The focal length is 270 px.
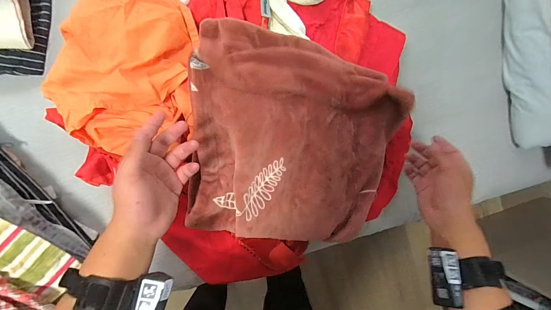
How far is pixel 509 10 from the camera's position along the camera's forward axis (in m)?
0.60

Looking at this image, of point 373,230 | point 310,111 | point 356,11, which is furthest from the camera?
point 373,230

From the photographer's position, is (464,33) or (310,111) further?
(464,33)

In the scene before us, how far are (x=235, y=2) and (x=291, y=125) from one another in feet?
0.76

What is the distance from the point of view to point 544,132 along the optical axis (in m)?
0.62

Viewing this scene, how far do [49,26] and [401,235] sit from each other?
1.33 meters

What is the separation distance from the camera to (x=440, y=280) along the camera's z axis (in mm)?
348

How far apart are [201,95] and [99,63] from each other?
17.8 cm

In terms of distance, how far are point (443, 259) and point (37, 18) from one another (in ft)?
2.67

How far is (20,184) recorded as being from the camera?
521 mm

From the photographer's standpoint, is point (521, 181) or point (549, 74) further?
point (521, 181)

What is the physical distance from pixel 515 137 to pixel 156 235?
0.81 metres

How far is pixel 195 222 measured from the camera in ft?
1.63

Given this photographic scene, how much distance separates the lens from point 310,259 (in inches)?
48.89

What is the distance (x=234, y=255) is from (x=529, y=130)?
2.414ft

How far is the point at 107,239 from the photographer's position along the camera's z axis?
30.4 centimetres

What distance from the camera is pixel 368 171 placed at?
0.56 meters

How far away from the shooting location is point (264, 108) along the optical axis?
1.598 ft

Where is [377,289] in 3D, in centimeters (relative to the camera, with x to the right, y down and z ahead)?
(46.6, 61.8, 125.6)

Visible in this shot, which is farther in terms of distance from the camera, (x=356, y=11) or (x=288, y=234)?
(x=356, y=11)

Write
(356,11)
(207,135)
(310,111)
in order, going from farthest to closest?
(356,11), (310,111), (207,135)

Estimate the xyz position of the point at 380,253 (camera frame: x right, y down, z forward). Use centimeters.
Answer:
(46.7, 43.9, 122.3)

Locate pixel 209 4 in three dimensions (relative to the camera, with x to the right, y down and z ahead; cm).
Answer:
(-11.9, -27.1, 49.3)
